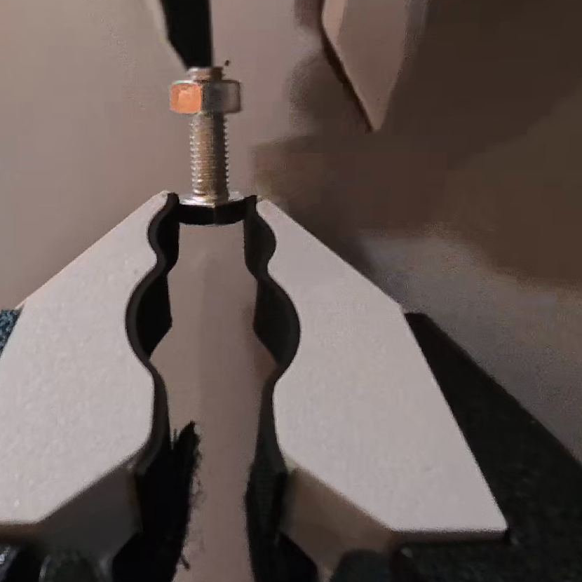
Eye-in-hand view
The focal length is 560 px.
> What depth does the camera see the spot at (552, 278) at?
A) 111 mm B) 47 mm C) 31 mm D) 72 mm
A
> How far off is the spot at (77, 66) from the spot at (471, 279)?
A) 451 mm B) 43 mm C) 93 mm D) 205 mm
D
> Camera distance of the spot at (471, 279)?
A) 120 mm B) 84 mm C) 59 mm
A
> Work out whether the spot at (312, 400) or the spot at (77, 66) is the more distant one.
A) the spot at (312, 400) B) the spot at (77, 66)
B
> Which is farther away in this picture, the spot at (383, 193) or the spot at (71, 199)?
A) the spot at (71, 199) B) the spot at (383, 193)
A
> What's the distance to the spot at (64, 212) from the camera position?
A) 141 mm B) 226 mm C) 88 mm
B
